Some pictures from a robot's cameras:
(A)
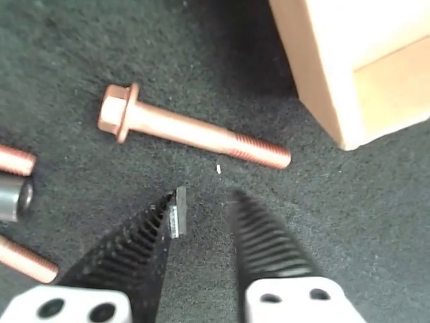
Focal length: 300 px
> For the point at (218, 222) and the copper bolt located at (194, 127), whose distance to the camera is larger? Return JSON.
{"result": "point at (218, 222)"}
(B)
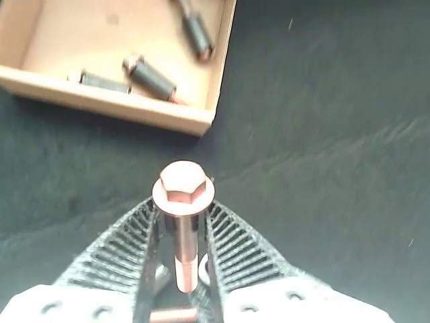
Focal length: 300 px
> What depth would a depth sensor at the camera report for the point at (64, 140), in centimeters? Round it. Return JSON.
{"result_cm": 27}
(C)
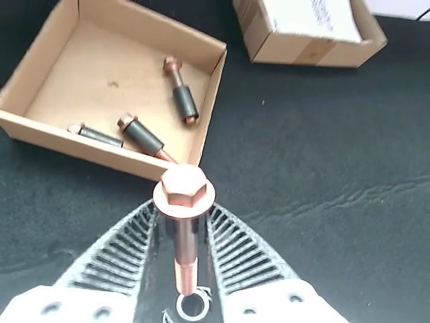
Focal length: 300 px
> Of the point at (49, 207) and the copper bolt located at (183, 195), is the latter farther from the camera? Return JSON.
{"result": false}
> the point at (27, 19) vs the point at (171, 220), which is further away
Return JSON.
{"result": "point at (27, 19)"}
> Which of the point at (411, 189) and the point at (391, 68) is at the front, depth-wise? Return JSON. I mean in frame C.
{"result": "point at (411, 189)"}
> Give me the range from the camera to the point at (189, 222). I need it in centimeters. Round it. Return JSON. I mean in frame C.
{"result_cm": 11}
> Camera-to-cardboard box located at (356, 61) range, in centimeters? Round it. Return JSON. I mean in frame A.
{"result_cm": 13}
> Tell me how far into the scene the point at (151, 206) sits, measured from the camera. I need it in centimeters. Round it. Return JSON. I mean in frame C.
{"result_cm": 12}
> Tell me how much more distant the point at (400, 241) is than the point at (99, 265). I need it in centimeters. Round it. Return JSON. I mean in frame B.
{"result_cm": 19}
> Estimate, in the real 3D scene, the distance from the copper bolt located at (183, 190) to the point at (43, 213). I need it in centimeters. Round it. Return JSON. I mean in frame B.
{"result_cm": 19}
